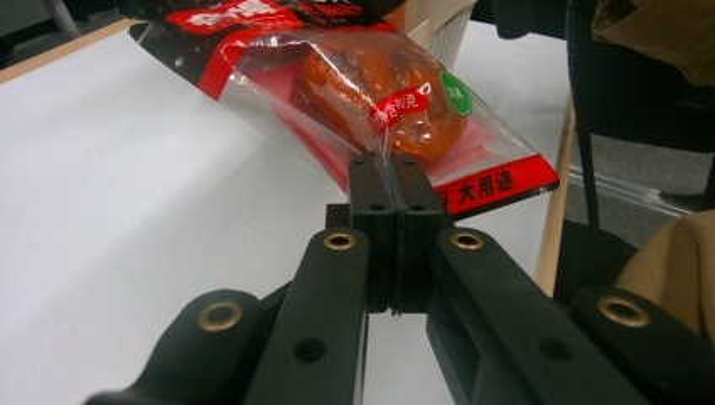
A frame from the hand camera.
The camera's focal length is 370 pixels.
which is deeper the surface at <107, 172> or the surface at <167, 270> the surface at <107, 172>
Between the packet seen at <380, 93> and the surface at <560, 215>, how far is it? 0.211 m
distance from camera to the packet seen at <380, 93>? 0.120 m
